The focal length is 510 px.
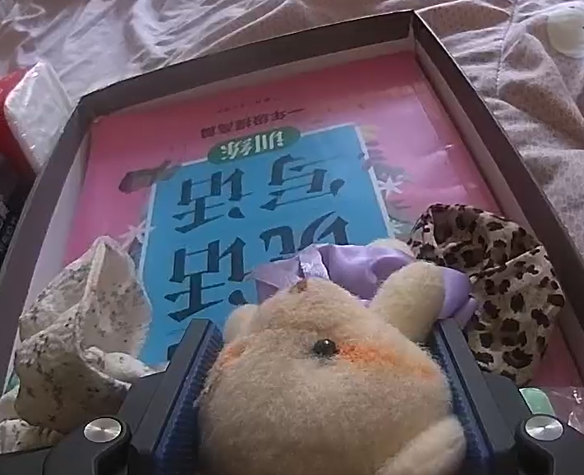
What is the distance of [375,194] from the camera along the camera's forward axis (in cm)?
22.4

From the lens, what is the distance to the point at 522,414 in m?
0.080

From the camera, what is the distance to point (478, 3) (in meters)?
0.314

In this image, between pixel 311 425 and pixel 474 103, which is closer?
pixel 311 425

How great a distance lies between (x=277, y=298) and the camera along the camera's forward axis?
111 mm

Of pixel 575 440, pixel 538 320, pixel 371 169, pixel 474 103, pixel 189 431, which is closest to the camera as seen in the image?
pixel 575 440

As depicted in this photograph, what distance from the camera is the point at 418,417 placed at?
83 mm

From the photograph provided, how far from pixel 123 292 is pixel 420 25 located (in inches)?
9.06

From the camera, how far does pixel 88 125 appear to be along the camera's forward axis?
306mm

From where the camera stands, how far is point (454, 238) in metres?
0.162

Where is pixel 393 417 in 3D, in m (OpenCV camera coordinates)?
(0.017, 0.031, 0.083)

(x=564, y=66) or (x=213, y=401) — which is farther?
(x=564, y=66)

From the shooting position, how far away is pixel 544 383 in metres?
0.138

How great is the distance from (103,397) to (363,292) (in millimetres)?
70

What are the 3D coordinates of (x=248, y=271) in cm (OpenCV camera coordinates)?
(-1.8, 1.4, 21.2)

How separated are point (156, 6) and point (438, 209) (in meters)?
0.443

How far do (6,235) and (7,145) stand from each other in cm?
5.1

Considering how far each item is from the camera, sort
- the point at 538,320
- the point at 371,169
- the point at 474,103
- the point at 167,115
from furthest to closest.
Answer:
the point at 167,115
the point at 371,169
the point at 474,103
the point at 538,320

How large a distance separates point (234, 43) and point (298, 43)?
67 mm

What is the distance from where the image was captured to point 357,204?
8.77 inches

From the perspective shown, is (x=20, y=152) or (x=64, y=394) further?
(x=20, y=152)

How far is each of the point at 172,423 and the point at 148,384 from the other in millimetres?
14

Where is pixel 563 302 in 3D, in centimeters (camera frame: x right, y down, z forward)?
(8.1, 2.1, 13.5)
